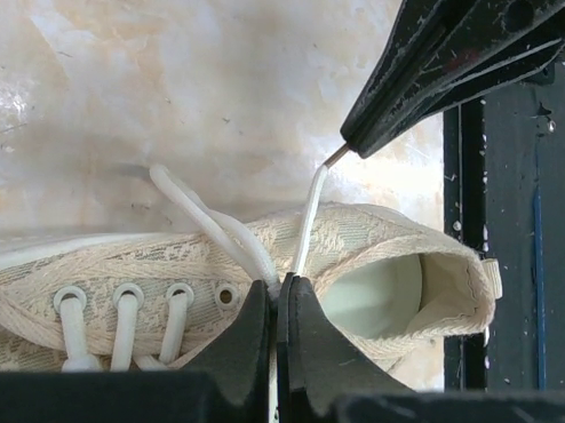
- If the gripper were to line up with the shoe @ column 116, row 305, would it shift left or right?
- left
